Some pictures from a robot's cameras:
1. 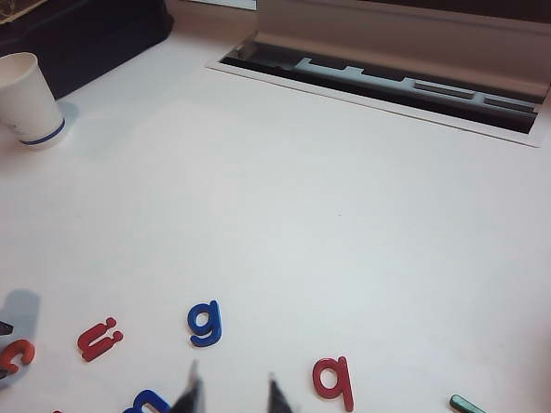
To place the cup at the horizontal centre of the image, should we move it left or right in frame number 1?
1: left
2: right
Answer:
2
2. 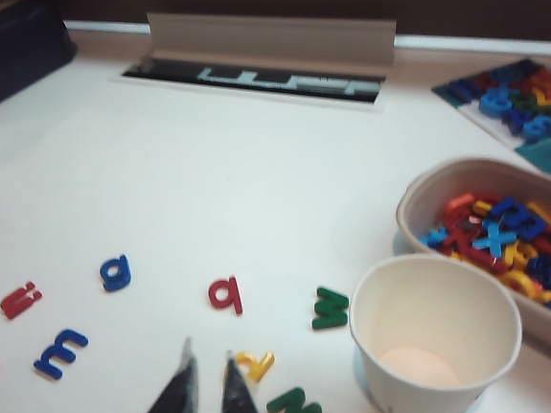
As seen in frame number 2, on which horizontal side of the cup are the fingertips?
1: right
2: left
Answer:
2
